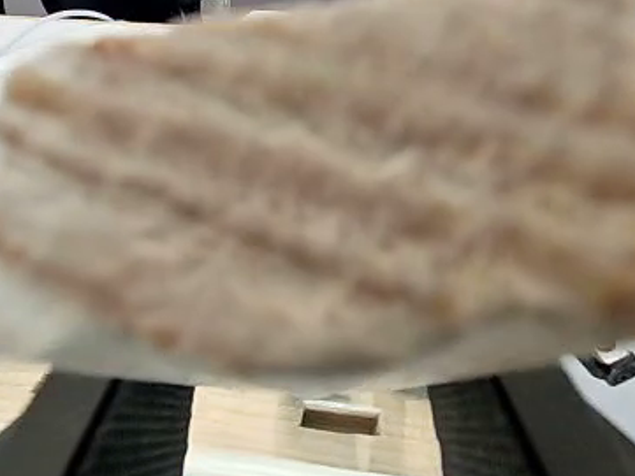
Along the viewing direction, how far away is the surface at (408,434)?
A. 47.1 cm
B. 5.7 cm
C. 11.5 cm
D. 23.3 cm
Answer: D
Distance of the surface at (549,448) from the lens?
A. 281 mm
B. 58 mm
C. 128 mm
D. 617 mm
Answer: B
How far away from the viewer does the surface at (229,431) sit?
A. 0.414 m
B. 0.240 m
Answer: B
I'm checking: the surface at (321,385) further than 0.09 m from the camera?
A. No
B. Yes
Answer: A
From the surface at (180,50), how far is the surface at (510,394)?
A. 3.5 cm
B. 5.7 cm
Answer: B
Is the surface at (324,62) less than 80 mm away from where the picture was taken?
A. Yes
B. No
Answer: A
